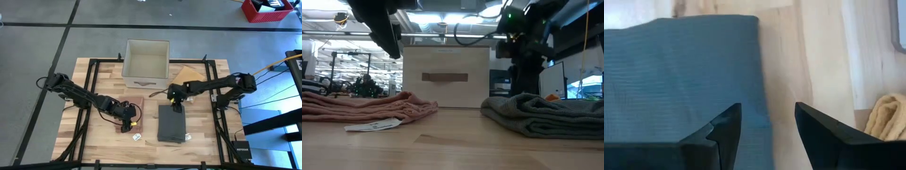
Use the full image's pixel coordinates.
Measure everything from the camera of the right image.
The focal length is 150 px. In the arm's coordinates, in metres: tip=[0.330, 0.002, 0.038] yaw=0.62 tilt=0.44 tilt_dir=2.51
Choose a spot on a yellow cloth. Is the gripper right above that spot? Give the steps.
Yellow cloth: pixel (886, 116)
Where the gripper would land: (771, 106)
Error right in the image ≈ 0.101 m
Error up in the image ≈ -0.007 m
Image right, in the arm's axes = (cos(yaw), sin(yaw)) = (cos(0.62), sin(0.62)) = (0.814, 0.581)
Image up, in the arm's axes = (-sin(yaw), cos(yaw)) = (-0.581, 0.814)
Move = error right × image right + error up × image up = 0.101 × (0.814, 0.581) + (-0.007) × (-0.581, 0.814) = (0.086, 0.053) m
Target = tip + move = (0.330, 0.002) + (0.086, 0.053) = (0.416, 0.055) m
Distance to move = √(0.086² + 0.053²) = 0.101 m
Lined up (within 0.02 m)? 0.101 ≥ 0.02, so no
